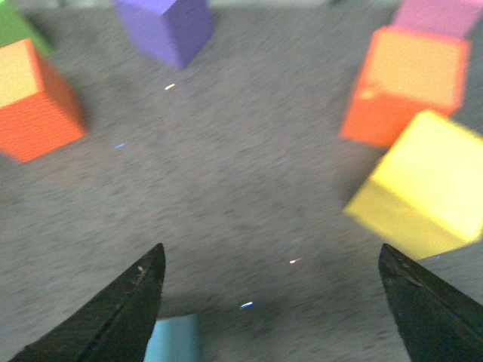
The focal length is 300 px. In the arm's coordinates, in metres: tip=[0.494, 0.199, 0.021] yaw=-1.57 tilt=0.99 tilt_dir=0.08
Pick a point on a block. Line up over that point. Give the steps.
Block: at (419, 199)
Going straight down, the gripper lands at: (272, 292)
Offset right in the image ≈ 0.080 m
Offset up in the image ≈ 0.040 m
Image right, in the arm's axes = (cos(yaw), sin(yaw)) = (cos(-1.57), sin(-1.57)) = (0.001, -1.000)
Image up, in the arm's axes = (-sin(yaw), cos(yaw)) = (1.000, 0.001)
Move = offset right × image right + offset up × image up = 0.080 × (0.001, -1.000) + 0.040 × (1.000, 0.001) = (0.040, -0.080) m
Goal = tip + move = (0.494, 0.199) + (0.040, -0.080) = (0.534, 0.119) m
Length of the move = √(0.040² + (-0.080)²) = 0.089 m
Lined up before the move (within 0.02 m)? 0.089 ≥ 0.02, so no
